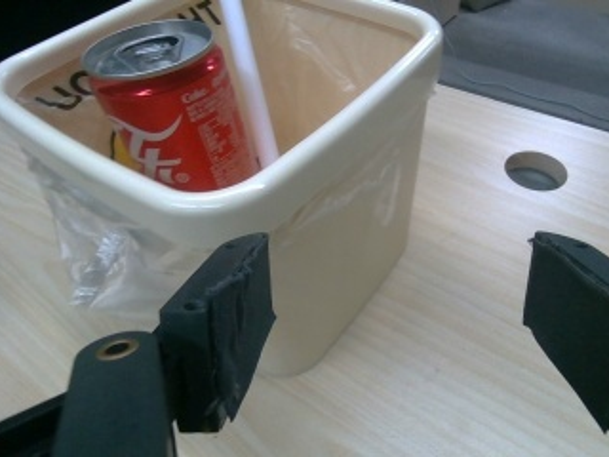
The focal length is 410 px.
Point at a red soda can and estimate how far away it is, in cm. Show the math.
Position in the image: (155, 67)
Edges: (115, 128), (231, 89)
Span in the image = sqrt((231 - 115)^2 + (128 - 89)^2) = 122 px
True span ≈ 5.1 cm
Depth = focal length * true span / span in the image = 410 * 5.1 / 122 = 17.1 cm
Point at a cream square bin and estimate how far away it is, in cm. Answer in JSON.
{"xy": [345, 52], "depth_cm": 23.7}
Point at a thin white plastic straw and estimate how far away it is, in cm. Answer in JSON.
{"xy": [238, 46], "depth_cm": 23.0}
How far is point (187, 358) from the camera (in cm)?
6.8
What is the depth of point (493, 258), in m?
0.284
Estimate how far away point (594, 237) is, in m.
0.294
